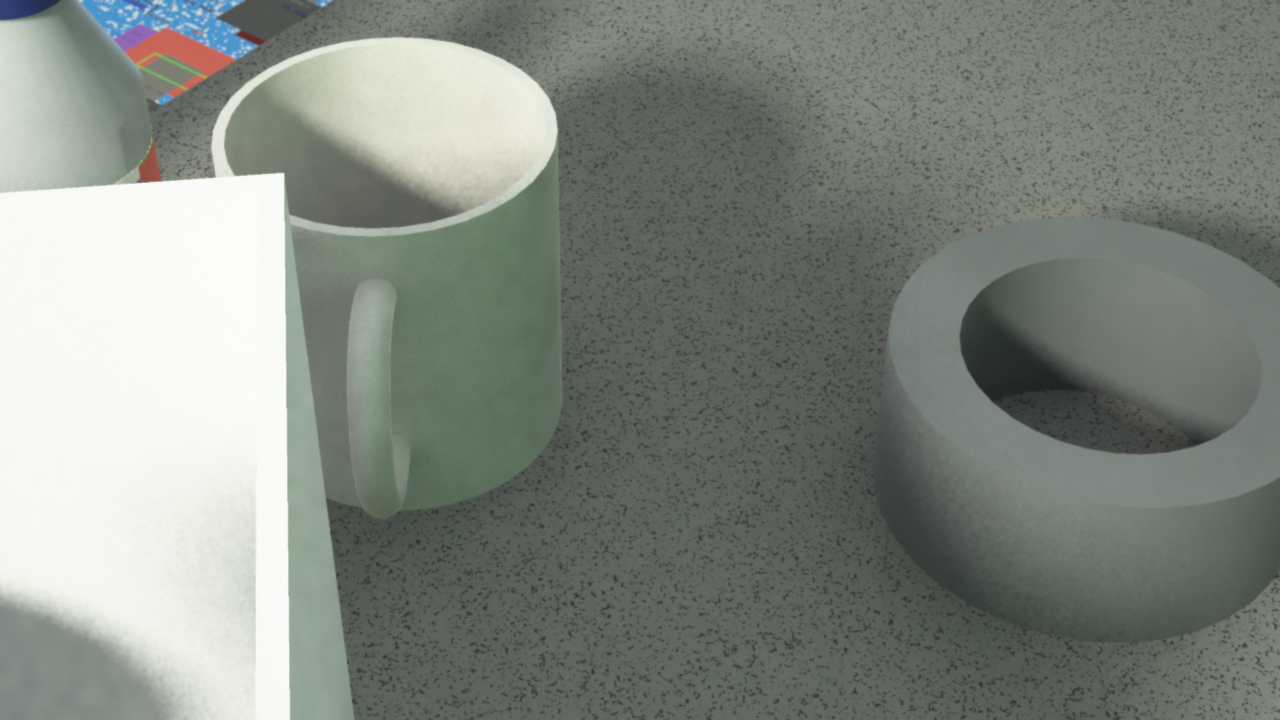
what is distance of the mug located at (x=419, y=281) to the camera

Close to 0.488 m.

Quick one: depth of point (x=149, y=73)?

It's 1.894 m away.

From the camera, how far is point (x=1199, y=315)?

0.539 m or so.

Is point (x=1101, y=482) less than 0.89 m from the camera? Write 1 for yes and 0 for no.

1

How much distance separates the camera from point (x=15, y=597)?

Roughly 0.414 m.

what depth is point (x=321, y=217) at

0.567 m, roughly.

Point (x=515, y=337) — depth?

Around 0.517 m.

Tell me the distance from the viewpoint to point (x=1110, y=375).

I'd estimate 0.570 m.

